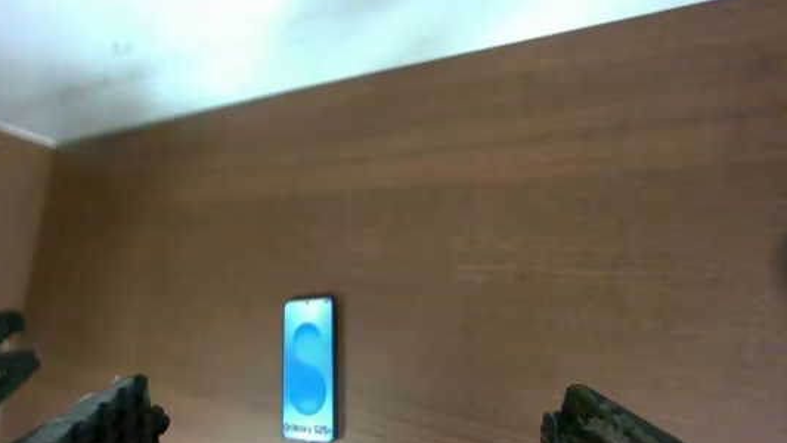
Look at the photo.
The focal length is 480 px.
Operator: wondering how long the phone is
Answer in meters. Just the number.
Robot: 0.157
